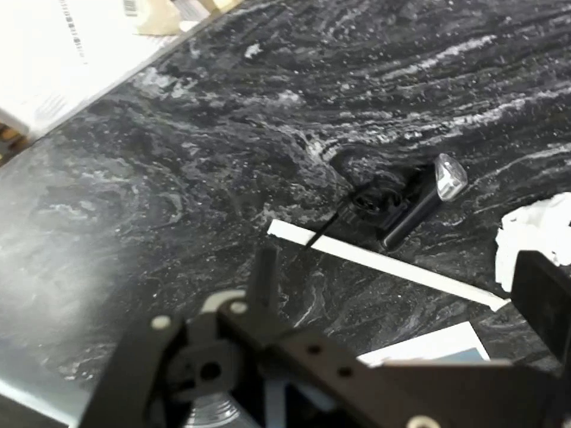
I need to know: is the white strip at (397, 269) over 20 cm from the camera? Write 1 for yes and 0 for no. 1
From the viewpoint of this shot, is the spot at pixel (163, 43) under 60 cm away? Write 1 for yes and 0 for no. 1
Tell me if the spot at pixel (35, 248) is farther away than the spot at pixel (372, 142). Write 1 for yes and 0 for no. 1
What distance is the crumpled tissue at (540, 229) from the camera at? 34.8 cm.
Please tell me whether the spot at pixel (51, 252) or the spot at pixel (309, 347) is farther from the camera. The spot at pixel (51, 252) is deeper.
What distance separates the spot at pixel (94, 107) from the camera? That's 33.2 cm.
